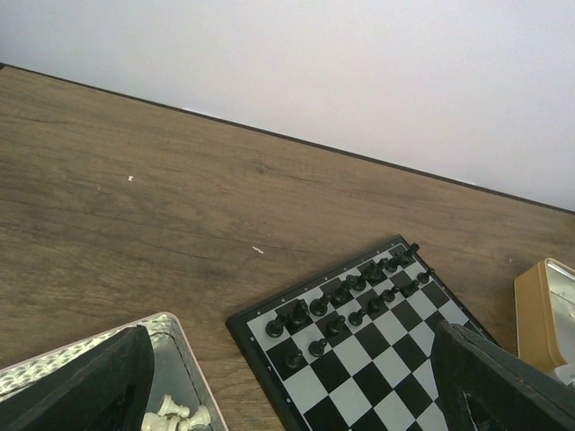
extra camera distance the spot at (542, 73) compared to the spot at (396, 409):
0.208 metres
the spot at (186, 113) z-depth:
0.580 metres
3D distance between the spot at (469, 153) and the spot at (221, 13):
0.496 metres
the spot at (470, 149) z distance from camera:
0.655 metres
camera-to-spot at (266, 214) distance:
0.470 metres
estimated depth of the spot at (469, 153):
0.662 metres
the spot at (221, 13) camera distance:
0.473 metres
the spot at (542, 73) distance from the spot at (396, 409):
0.545 metres
